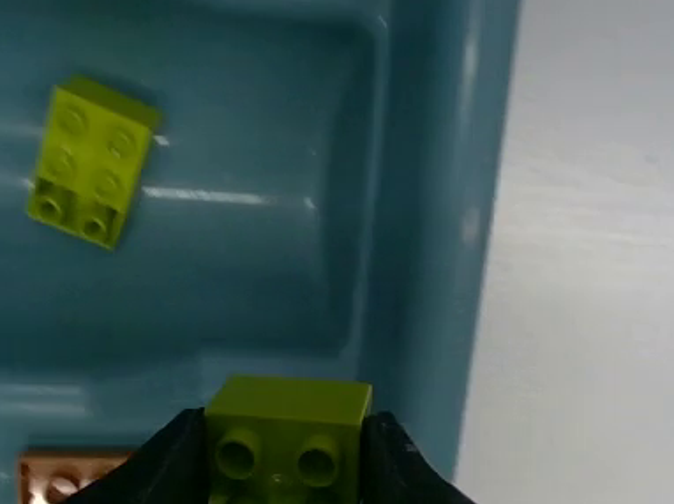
> what sideways move puts the gripper in line with the lime green brick at (x=284, y=436), in cm? Number only. Count right as positive.
0.2
> distance from camera to the lime green brick at (x=284, y=436), in cm? Number only.
13.5
